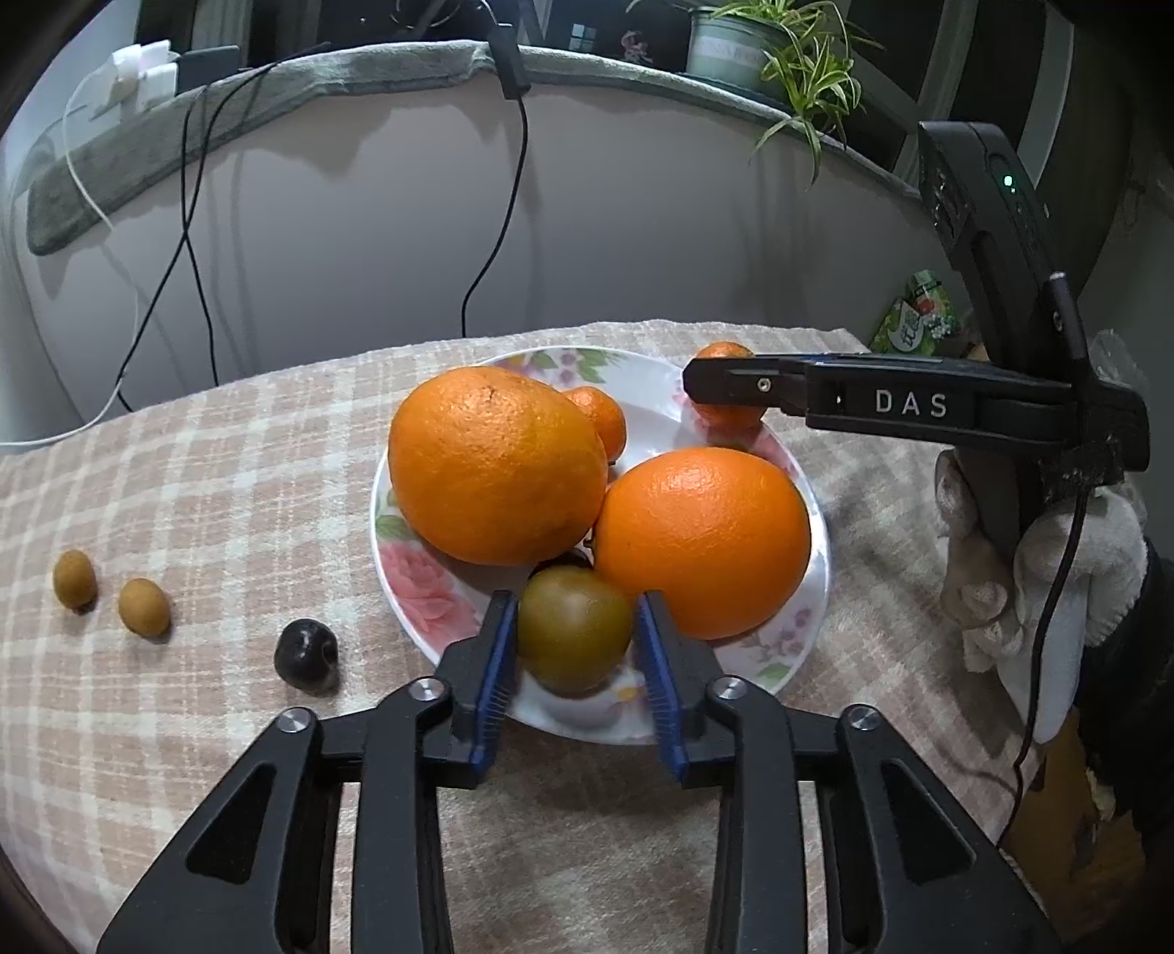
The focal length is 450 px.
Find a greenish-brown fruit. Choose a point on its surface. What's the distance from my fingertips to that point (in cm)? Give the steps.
Where the fingertips would meet: pixel (577, 604), depth ≈ 13.1 cm
Greenish-brown fruit: pixel (574, 637), depth ≈ 10.8 cm
Ahead = object depth − fingertip depth = 10.8 − 13.1 = -2.3 cm
Right of the fingertips ≈ -0.1 cm
Down from the fingertips ≈ 0.3 cm
Total distance = √(ahead² + right² + down²) = √((-2.3)² + (-0.1)² + 0.3²) = 2.3 cm
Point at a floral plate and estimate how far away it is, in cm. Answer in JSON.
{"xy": [412, 587], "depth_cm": 13.1}
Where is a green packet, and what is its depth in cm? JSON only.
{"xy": [914, 318], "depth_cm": 58.4}
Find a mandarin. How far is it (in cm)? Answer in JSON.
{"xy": [730, 416], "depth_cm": 18.0}
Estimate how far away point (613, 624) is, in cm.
11.3
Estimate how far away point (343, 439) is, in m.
0.20
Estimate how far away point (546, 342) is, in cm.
27.4
